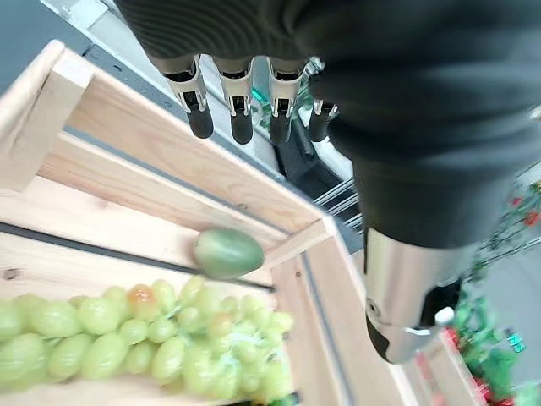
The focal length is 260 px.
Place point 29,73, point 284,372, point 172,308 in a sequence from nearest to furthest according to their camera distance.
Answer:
point 29,73, point 172,308, point 284,372

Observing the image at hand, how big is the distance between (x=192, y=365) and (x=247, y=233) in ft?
0.632

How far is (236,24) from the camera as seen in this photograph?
0.067 meters

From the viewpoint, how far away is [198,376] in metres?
0.206

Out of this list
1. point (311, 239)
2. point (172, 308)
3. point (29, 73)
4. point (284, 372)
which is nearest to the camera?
point (29, 73)

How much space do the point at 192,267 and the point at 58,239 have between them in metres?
0.130

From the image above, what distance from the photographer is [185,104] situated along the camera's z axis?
0.148 meters

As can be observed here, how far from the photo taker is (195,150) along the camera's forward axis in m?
0.266

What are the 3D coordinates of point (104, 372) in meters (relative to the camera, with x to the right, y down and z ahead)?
(-0.110, 0.099, 0.170)

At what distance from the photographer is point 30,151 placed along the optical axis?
198 millimetres

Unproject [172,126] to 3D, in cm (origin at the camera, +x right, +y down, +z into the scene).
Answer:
(-9.4, -8.3, 24.0)

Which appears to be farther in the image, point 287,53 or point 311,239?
point 311,239

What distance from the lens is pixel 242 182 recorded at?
315 millimetres

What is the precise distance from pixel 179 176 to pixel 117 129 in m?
0.072

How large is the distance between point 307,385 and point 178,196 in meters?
0.265

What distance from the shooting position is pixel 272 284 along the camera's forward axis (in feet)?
1.348

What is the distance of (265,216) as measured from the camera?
37.2cm

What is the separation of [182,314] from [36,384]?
9.6 centimetres

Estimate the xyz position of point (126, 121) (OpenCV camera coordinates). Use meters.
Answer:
(-0.127, -0.082, 0.226)

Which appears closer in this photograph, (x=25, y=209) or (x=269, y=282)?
(x=25, y=209)

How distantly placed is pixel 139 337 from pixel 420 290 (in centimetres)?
19.4

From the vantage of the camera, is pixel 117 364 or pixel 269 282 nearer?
pixel 117 364

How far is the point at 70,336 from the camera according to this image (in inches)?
6.67
